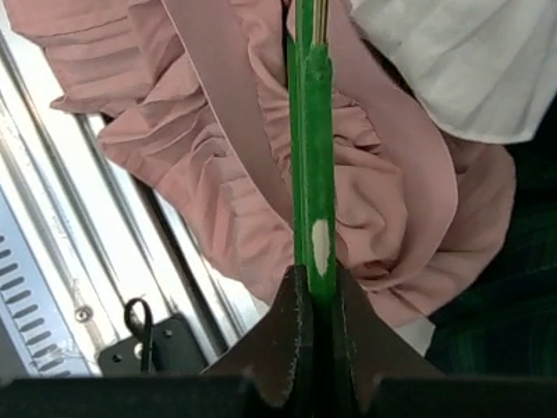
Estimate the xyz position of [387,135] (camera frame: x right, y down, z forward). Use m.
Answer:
(0.058, -0.039, 0.283)

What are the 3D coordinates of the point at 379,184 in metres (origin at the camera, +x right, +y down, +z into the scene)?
(0.054, -0.013, 0.286)

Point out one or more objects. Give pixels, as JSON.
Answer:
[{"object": "green hanger bar", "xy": [309, 145]}]

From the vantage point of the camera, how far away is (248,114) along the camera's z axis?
1.000 feet

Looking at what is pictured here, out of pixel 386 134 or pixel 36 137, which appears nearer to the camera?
pixel 386 134

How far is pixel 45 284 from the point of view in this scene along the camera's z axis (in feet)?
1.383

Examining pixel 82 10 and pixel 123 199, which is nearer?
pixel 82 10

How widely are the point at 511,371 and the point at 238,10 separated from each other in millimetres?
248

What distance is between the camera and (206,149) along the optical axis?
1.164 ft

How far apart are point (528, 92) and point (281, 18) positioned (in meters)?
0.135

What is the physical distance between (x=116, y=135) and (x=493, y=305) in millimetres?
284

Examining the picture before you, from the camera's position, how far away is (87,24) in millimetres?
352

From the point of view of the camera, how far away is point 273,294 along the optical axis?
1.191ft

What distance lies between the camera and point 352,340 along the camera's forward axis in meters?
0.090

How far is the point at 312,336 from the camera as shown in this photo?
94 mm

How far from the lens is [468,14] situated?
197 millimetres

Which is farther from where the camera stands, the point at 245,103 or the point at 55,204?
the point at 55,204

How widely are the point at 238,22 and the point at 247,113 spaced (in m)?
0.049
